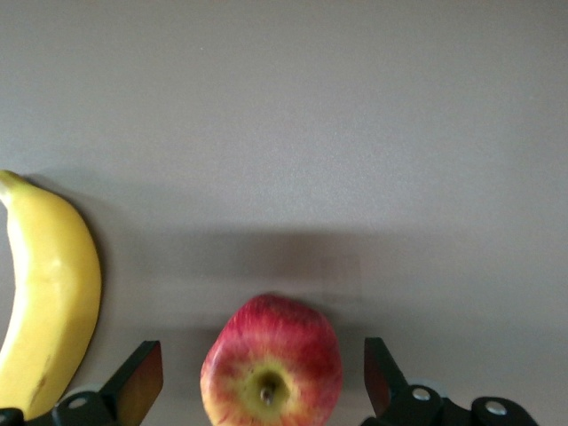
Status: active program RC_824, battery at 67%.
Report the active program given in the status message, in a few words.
Program RC_824
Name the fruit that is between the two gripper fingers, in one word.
Apple
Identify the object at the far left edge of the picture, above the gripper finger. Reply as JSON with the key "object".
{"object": "banana"}
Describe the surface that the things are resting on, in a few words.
A plain, smooth grey surface
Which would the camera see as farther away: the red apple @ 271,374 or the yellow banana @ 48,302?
the yellow banana
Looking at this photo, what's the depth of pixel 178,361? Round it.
21 cm
